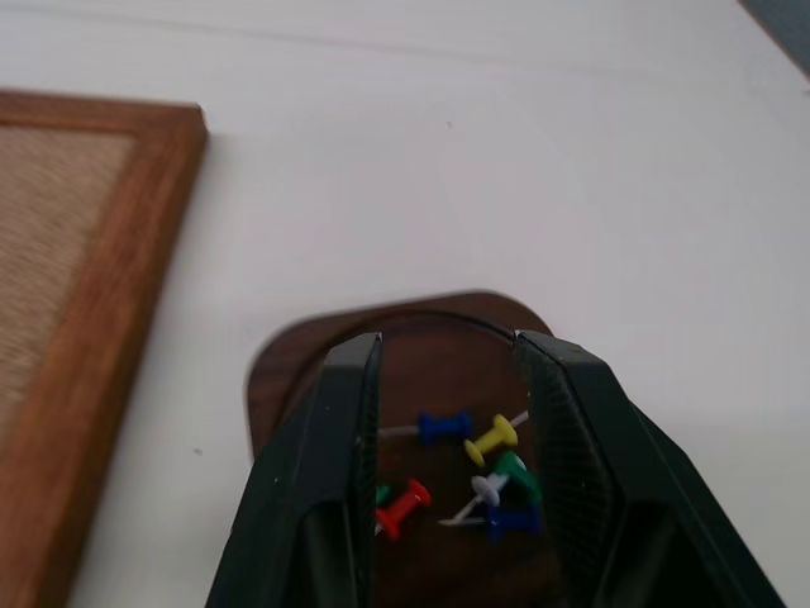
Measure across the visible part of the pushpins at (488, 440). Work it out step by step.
True size ~ 1.4 cm
Endpoints: (467, 454), (511, 426)
Size in the image = sqrt((511 - 467)**2 + (454 - 426)**2) = 52 px
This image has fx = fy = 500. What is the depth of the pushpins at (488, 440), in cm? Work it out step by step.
Distance = focal length * true size / size in the image = 500 * 1.4 / 52 = 13.5 cm
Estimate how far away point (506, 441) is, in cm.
13.3
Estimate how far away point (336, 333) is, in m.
0.139
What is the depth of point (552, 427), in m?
0.076
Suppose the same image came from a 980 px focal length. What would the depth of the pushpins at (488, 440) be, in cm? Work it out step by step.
Distance = focal length * true size / size in the image = 980 * 1.4 / 52 = 26.4 cm
